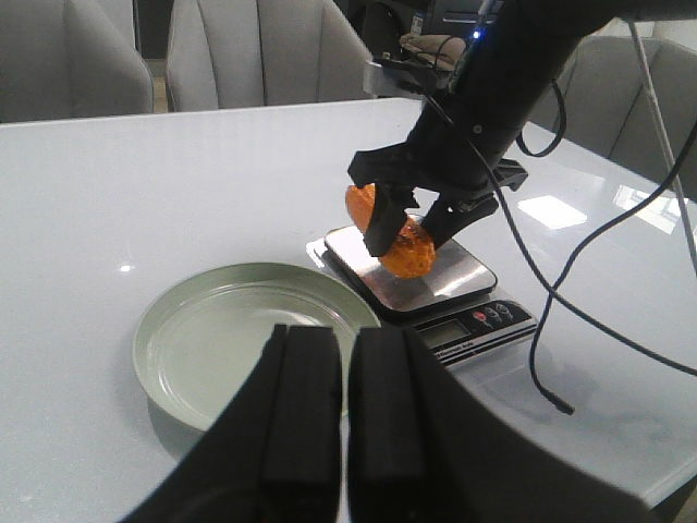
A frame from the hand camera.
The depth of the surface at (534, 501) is 61 millimeters.
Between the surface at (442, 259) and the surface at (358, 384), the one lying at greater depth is the surface at (442, 259).
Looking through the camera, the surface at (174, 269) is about 531 millimeters away.
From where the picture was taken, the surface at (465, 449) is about 71 millimeters away.
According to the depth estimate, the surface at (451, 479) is 68 millimeters from the camera.
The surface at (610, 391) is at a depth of 467 millimeters.
